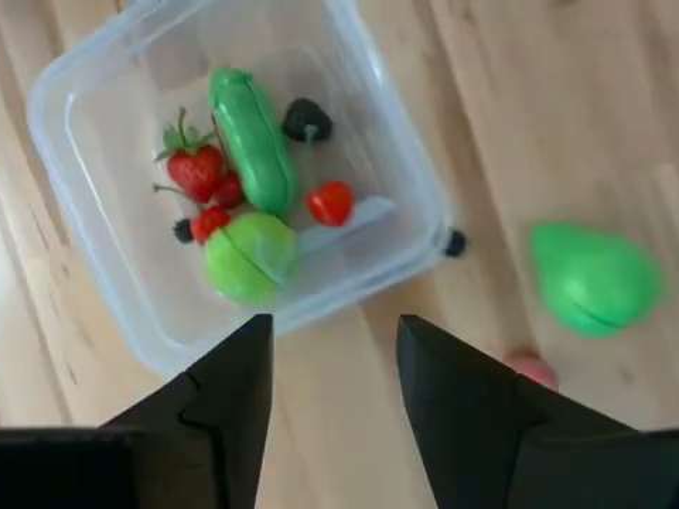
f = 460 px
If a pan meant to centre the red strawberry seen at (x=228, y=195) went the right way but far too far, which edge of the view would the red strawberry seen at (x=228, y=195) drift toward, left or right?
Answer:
right
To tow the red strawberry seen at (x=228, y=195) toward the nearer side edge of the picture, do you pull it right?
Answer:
no
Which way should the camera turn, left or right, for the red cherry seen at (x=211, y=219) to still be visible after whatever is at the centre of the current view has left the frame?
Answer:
left
